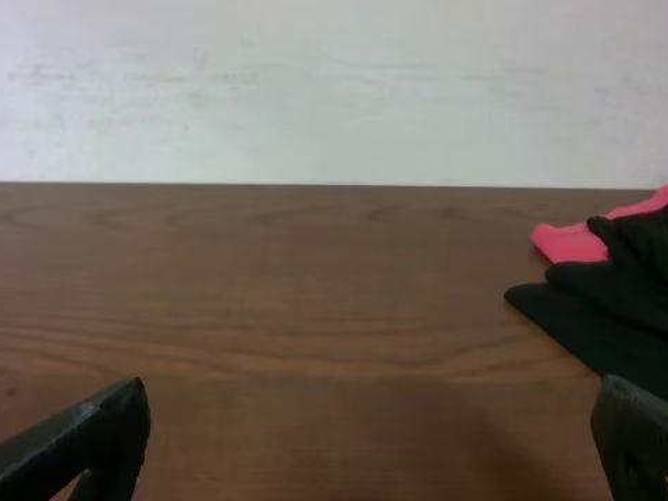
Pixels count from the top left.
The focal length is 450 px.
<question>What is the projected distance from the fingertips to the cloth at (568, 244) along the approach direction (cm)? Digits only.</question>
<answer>35.6</answer>
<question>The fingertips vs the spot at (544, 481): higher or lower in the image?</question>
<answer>higher</answer>
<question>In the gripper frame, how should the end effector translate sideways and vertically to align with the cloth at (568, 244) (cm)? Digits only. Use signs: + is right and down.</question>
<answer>20.6, 11.9</answer>
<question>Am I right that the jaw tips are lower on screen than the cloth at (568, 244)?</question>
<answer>yes</answer>
